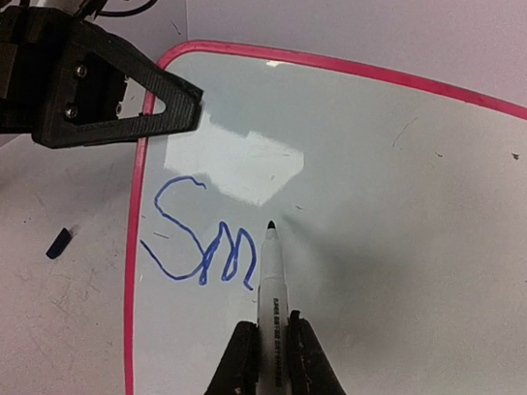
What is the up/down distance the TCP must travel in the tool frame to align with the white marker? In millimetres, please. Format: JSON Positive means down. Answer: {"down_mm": -5}
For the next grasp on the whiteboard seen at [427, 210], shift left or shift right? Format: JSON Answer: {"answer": "right"}
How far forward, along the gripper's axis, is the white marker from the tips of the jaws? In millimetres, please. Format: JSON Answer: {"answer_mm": 6}
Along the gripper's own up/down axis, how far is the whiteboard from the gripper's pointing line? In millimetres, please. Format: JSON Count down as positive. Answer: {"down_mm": -6}
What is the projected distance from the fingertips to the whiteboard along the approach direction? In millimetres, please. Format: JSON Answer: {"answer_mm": 58}
